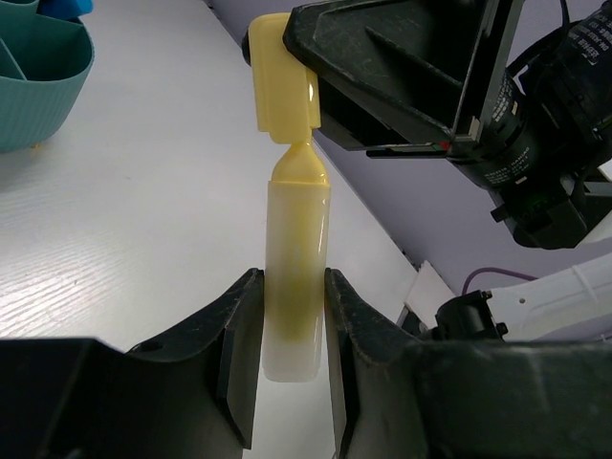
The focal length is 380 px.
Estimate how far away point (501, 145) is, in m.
0.22
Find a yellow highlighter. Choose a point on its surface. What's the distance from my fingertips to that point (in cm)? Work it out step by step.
Where the fingertips would meet: at (294, 275), depth ≈ 14.9 cm
Yellow highlighter: at (285, 85), depth ≈ 12.6 cm
Forward = object depth - fingertip depth = 12.6 - 14.9 = -2.3 cm
Right of the fingertips ≈ -0.2 cm
Down from the fingertips ≈ -6.7 cm
Total distance = √(forward² + right² + down²) = √((-2.3)² + (-0.2)² + (-6.7)²) = 7.1 cm
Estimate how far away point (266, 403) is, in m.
0.35
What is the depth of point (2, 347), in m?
0.03
